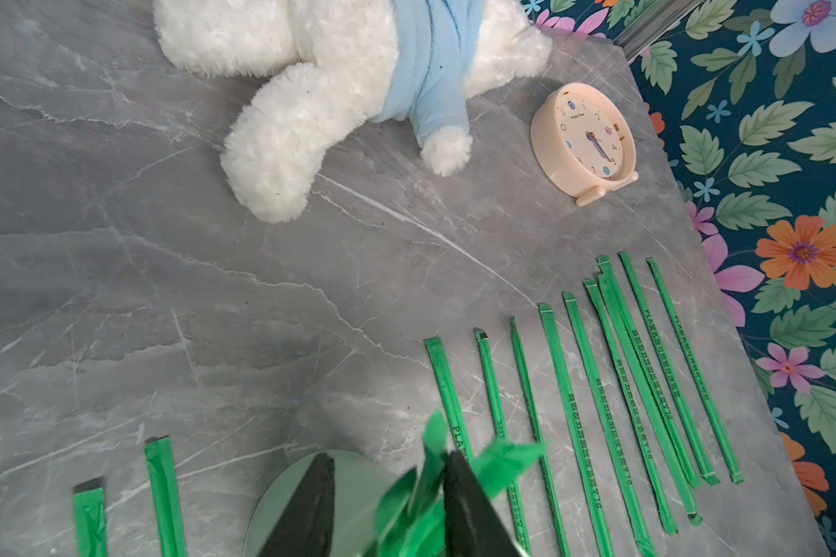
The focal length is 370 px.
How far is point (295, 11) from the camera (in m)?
0.262
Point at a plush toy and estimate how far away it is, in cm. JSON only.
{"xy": [380, 36], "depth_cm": 25.5}
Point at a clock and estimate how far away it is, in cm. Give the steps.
Position in the image: (580, 131)
Endpoints: (556, 90), (607, 191)
Apparent size = √((607 − 556)² + (191 − 90)²) = 113 px
Actual size ≈ 12.2 cm
Distance from the camera = focal length × actual size ÷ apparent size = 370 × 12.2 ÷ 113 = 39.9 cm
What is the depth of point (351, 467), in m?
0.255
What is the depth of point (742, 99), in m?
0.510
